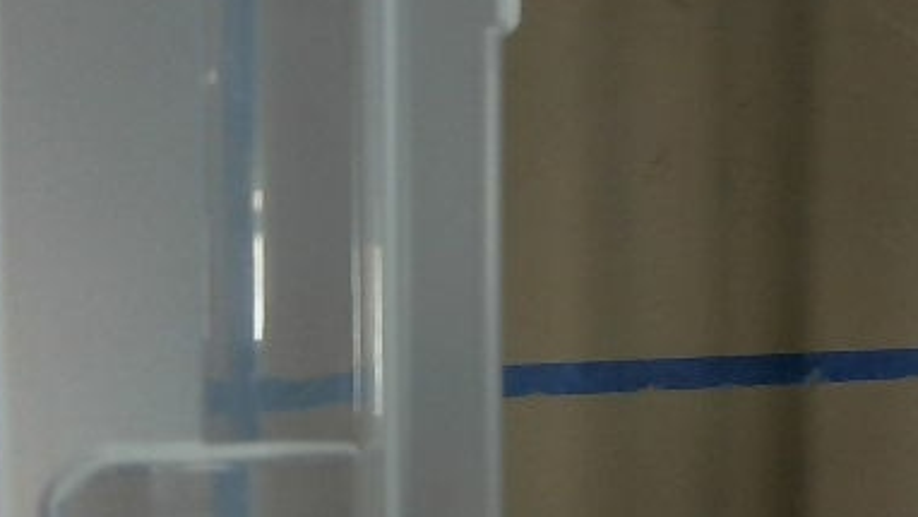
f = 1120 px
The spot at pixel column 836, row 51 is 0 inches above the table.
